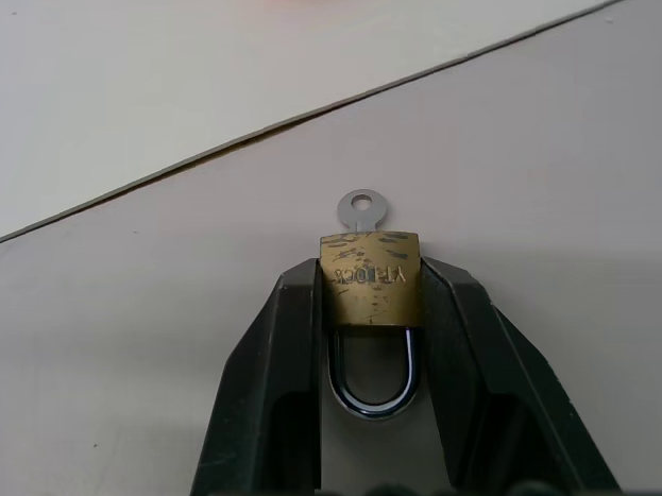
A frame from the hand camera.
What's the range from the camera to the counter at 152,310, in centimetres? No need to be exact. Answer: 10cm.
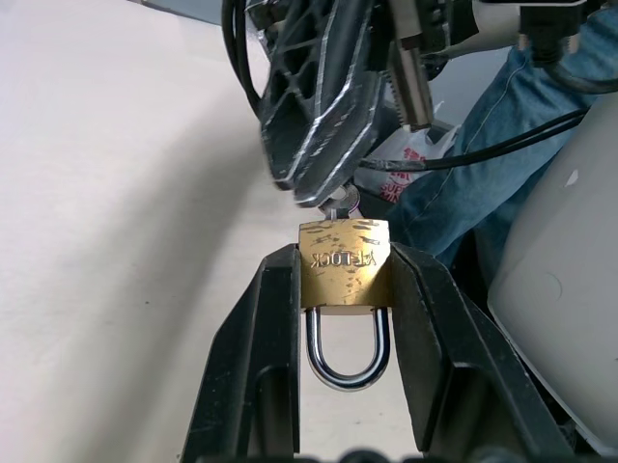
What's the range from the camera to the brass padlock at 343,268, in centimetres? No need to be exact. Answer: 9cm.
